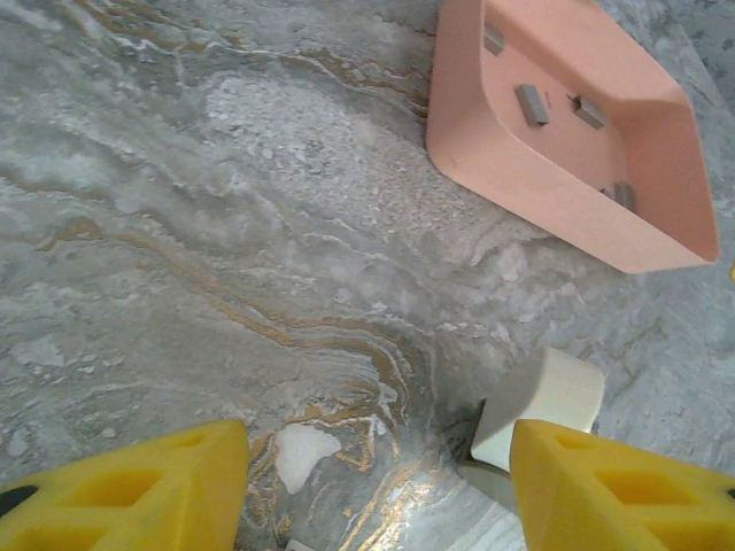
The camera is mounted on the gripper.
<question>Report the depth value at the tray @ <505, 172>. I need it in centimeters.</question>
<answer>About 19.0 centimeters.</answer>
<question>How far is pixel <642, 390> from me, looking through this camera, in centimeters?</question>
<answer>Around 24.7 centimeters.</answer>
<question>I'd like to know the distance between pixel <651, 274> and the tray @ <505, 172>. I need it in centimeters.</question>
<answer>Somewhere around 16.3 centimeters.</answer>
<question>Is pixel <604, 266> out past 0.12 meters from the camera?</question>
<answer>Yes</answer>
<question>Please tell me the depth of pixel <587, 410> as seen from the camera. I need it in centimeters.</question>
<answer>Estimated at 10.7 centimeters.</answer>
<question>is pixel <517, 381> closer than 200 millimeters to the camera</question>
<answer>Yes</answer>
